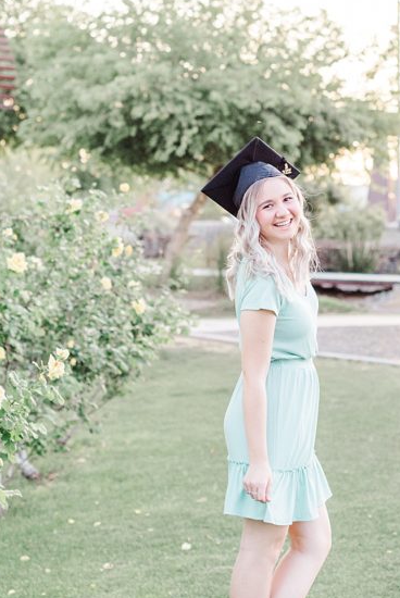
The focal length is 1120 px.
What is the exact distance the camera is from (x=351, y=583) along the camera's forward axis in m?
4.95

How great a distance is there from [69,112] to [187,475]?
9759 mm

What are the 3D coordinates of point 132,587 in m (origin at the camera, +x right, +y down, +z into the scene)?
(-0.29, 1.25, 4.96)

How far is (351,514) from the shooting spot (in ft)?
20.0

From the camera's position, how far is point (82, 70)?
615 inches

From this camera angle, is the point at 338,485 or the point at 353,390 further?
the point at 353,390

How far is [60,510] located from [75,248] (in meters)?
1.46

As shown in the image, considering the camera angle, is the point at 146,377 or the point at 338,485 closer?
the point at 338,485

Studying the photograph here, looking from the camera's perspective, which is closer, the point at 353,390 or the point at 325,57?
the point at 353,390

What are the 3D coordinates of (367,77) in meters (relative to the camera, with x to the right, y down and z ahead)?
(2.50, -3.30, 16.57)

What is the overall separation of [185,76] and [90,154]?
2.11 metres

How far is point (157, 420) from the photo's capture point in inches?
359

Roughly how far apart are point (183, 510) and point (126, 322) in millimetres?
1096

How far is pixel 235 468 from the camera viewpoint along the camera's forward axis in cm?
370

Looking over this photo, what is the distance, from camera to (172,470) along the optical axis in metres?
7.24

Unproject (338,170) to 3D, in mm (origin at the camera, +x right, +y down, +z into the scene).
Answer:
(2253, -2094, 18140)

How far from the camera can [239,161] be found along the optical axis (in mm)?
3826

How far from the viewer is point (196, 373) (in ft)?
38.6

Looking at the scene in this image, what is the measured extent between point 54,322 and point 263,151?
246 centimetres

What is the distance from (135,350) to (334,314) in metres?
12.8

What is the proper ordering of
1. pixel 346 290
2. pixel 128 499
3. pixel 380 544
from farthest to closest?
pixel 346 290, pixel 128 499, pixel 380 544

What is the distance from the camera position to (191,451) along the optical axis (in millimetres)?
7773

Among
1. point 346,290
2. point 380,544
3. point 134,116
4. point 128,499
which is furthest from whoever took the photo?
point 346,290
